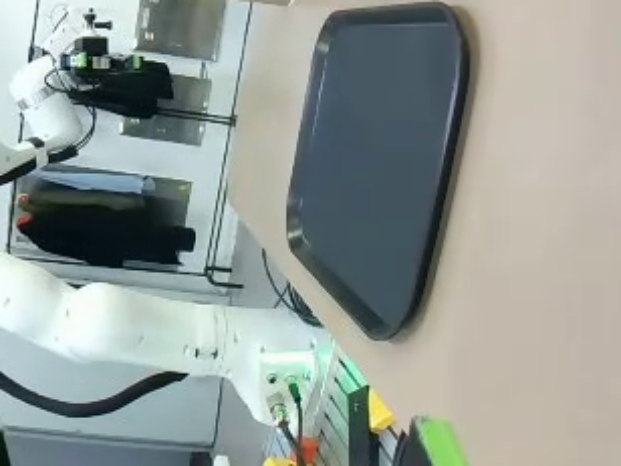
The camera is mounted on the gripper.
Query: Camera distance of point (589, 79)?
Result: 14.8 inches
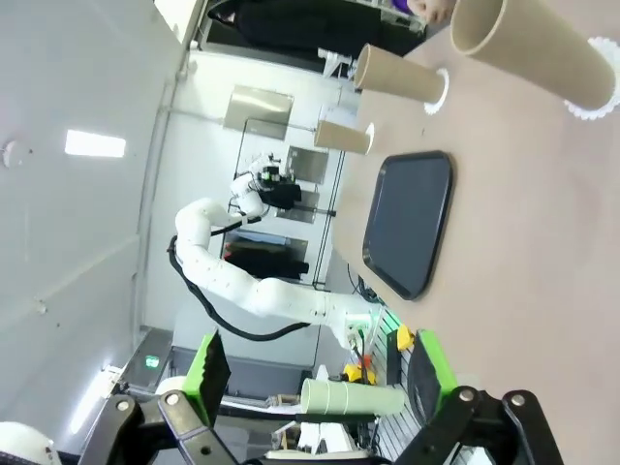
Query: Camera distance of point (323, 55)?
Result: 136.4 inches
